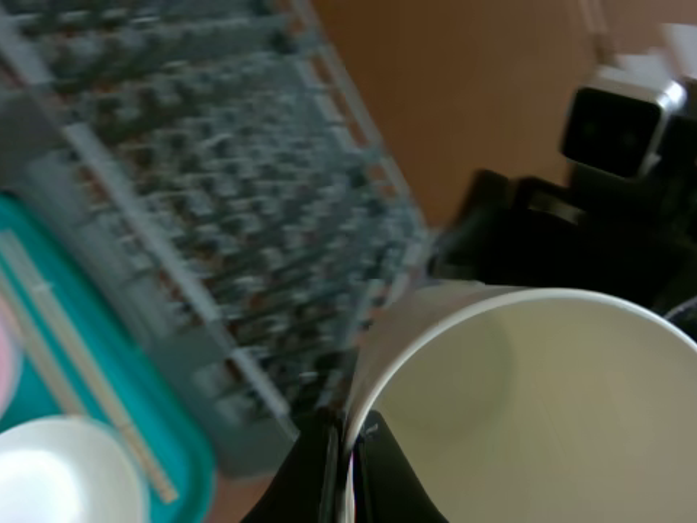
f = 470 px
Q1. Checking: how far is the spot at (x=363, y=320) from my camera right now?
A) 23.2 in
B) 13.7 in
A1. A)

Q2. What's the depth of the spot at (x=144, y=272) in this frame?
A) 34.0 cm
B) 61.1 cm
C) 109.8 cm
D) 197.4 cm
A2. A)

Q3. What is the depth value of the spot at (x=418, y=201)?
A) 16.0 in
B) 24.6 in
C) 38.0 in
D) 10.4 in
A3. C)

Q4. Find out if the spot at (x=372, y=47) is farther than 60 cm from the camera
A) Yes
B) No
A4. A)

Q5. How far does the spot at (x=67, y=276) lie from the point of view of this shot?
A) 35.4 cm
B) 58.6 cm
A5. A)

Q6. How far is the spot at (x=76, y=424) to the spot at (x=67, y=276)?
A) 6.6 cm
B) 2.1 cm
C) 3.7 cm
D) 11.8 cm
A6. D)

